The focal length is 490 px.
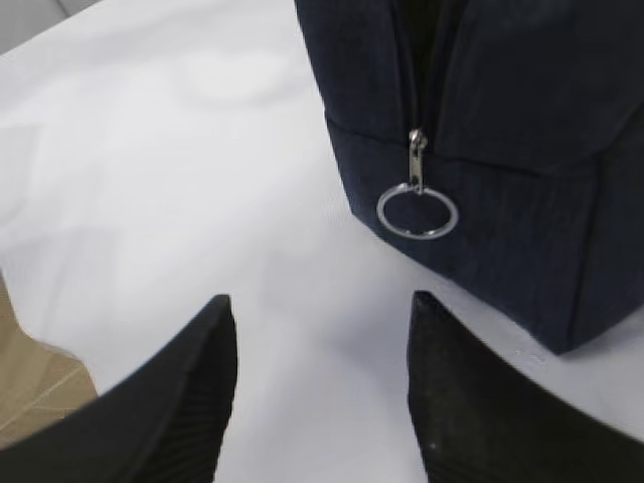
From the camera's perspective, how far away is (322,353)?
0.231m

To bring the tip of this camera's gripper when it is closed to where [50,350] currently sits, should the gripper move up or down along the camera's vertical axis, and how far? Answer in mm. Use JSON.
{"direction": "down", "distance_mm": 44}

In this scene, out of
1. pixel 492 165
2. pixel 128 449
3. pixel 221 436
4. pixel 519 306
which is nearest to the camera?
pixel 128 449

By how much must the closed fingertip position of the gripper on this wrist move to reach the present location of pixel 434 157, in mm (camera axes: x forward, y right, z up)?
(38, 37, 47)

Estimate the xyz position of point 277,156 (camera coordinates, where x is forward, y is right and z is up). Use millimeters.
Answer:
(329, -31, 44)

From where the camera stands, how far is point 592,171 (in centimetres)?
13.4

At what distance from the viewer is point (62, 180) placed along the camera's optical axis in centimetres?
38.8

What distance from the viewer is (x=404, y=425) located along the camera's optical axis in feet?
0.656

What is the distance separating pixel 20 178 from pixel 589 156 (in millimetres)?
425

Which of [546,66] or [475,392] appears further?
[546,66]

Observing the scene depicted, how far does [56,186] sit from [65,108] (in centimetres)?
10.9

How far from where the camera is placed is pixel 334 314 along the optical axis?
0.242m

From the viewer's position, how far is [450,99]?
5.35 inches

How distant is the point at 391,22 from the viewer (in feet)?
0.441

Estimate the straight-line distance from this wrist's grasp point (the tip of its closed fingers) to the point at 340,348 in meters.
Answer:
0.114

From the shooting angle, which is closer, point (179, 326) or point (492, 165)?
point (492, 165)

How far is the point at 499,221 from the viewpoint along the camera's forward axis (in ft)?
0.546

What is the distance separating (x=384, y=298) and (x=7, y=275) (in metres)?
0.255

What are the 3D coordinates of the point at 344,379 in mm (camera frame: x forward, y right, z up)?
(219, 9, -70)

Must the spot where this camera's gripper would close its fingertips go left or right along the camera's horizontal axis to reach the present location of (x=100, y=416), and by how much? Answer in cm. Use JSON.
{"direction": "left", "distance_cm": 3.0}

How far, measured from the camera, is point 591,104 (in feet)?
0.382

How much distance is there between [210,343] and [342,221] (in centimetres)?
18.9

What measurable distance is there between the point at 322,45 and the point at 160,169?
22.9 cm

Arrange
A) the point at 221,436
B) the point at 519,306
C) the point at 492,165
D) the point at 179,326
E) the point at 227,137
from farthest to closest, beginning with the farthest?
the point at 227,137 > the point at 179,326 > the point at 519,306 > the point at 492,165 > the point at 221,436

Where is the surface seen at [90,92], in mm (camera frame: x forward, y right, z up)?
(462, -217, 122)

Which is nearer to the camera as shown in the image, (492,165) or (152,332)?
(492,165)

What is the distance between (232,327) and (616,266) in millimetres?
131
